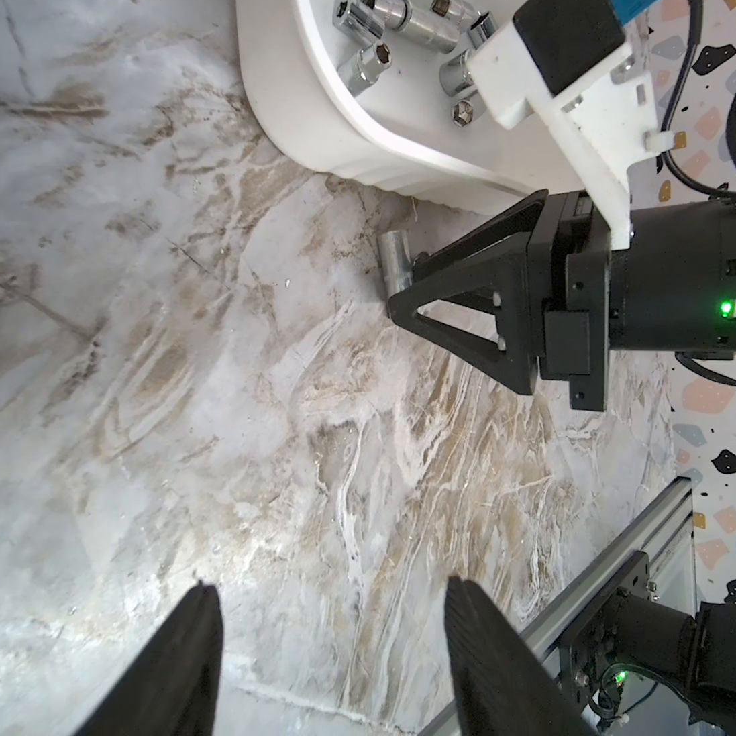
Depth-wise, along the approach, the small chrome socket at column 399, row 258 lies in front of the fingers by 19 cm.
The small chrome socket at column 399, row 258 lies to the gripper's right.
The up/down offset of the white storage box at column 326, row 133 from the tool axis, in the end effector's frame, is 8 cm up.
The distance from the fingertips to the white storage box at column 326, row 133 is 16 cm.
